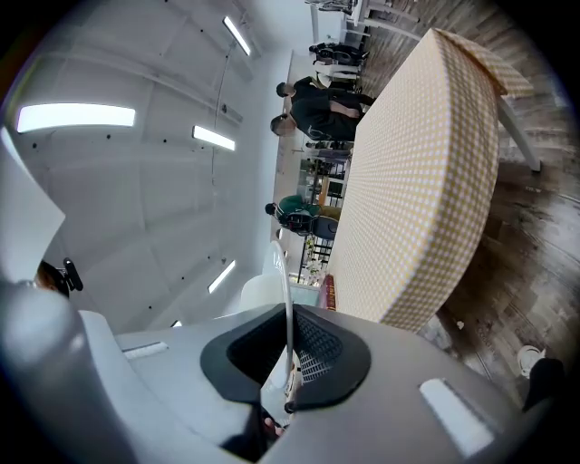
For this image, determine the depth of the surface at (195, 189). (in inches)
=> It's roughly 110.5 inches from the lens.
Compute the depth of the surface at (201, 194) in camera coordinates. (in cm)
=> It's 304.7 centimetres away.
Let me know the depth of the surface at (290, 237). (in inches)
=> Estimated at 342.7 inches.
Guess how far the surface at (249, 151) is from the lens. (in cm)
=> I'd say 371.7 centimetres.
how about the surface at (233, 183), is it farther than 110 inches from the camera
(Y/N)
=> Y.
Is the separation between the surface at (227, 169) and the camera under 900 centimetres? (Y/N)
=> Y.
